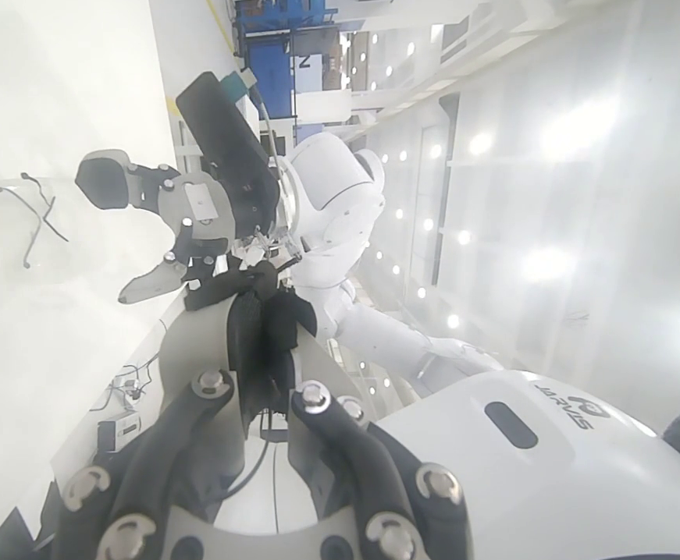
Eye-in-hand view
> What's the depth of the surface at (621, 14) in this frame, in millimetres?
4341 millimetres
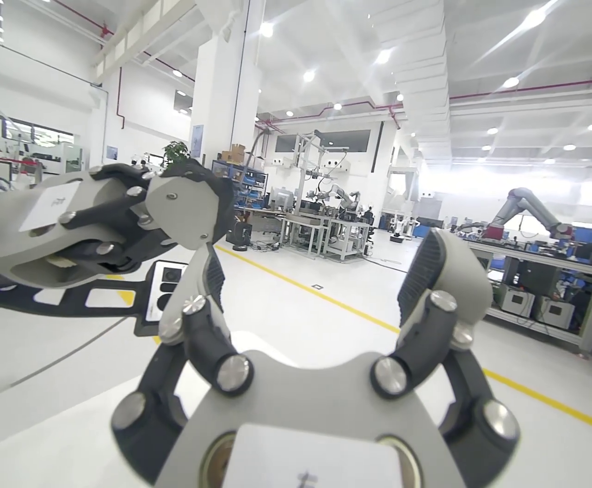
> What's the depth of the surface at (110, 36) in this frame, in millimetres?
5566 millimetres
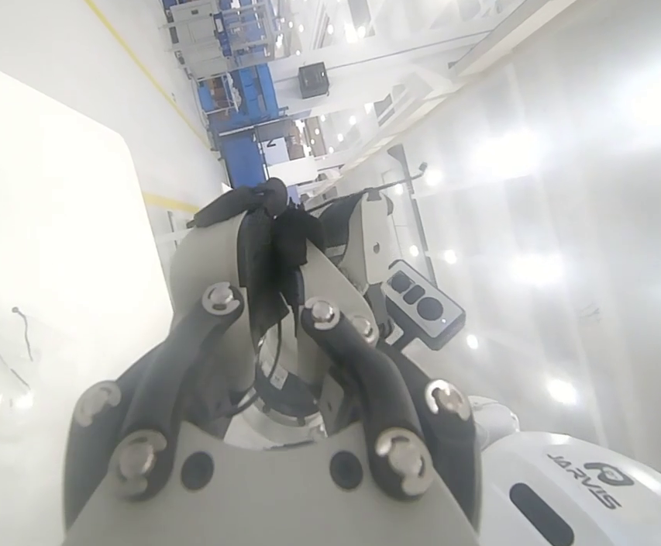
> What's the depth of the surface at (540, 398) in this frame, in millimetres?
5561 millimetres
